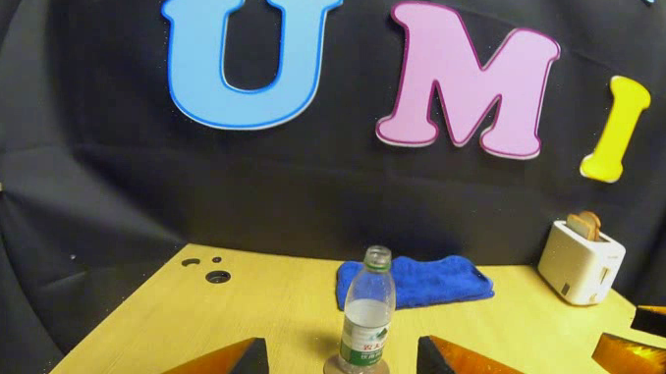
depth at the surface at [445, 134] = 55 centimeters
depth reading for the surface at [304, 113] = 53 centimeters
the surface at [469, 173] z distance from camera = 58 centimeters
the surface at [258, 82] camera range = 51 centimeters
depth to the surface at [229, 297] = 53 centimeters
